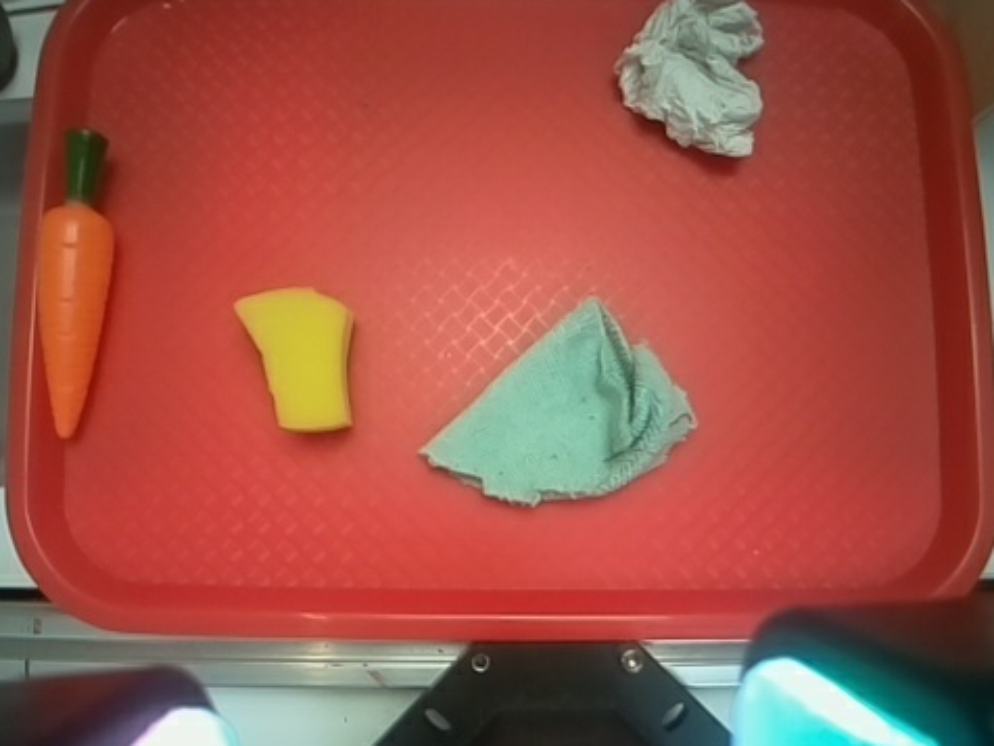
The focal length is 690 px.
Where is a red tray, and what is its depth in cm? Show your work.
Pixel: (510, 607)
Endpoints: (17, 298), (986, 298)
Size in pixels = 986 - 17 = 969 px
Actual size ≈ 41.6 cm
Distance from the camera = focal length · actual size / size in pixels = 690 · 41.6 / 969 = 29.6 cm
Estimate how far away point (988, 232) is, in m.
0.315
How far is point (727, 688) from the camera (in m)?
0.288
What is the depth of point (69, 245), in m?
0.269
